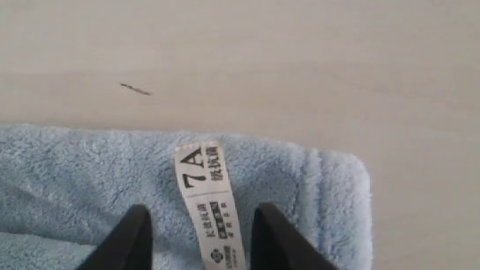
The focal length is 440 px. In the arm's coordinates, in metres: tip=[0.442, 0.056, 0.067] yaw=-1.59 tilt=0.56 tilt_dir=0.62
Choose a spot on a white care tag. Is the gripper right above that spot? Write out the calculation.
White care tag: pixel (202, 178)
Where the gripper would land: (247, 213)
Gap right in the image ≈ -0.017 m
Gap up in the image ≈ 0.013 m
Image right, in the arm's axes = (cos(yaw), sin(yaw)) = (cos(-1.59), sin(-1.59)) = (-0.019, -1.000)
Image up, in the arm's axes = (-sin(yaw), cos(yaw)) = (1.000, -0.019)
Move = gap right · image right + gap up · image up = -0.017 · (-0.019, -1.000) + 0.013 · (1.000, -0.019) = (0.013, 0.017) m
Goal = tip + move = (0.442, 0.056) + (0.013, 0.017) = (0.455, 0.073) m
Distance to move = √(0.013² + 0.017²) = 0.021 m
Lined up (within 0.02 m)? 0.021 ≥ 0.02, so no
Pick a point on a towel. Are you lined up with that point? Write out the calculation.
Towel: pixel (19, 200)
Where the gripper would land: (247, 213)
Gap right in the image ≈ -0.117 m
Gap up in the image ≈ -0.001 m
Image right, in the arm's axes = (cos(yaw), sin(yaw)) = (cos(-1.59), sin(-1.59)) = (-0.019, -1.000)
Image up, in the arm's axes = (-sin(yaw), cos(yaw)) = (1.000, -0.019)
Move = gap right · image right + gap up · image up = -0.117 · (-0.019, -1.000) + (-0.001) · (1.000, -0.019) = (0.001, 0.117) m
Goal = tip + move = (0.442, 0.056) + (0.001, 0.117) = (0.443, 0.173) m
Distance to move = √(0.001² + 0.117²) = 0.117 m
Lined up (within 0.02 m)? 0.117 ≥ 0.02, so no
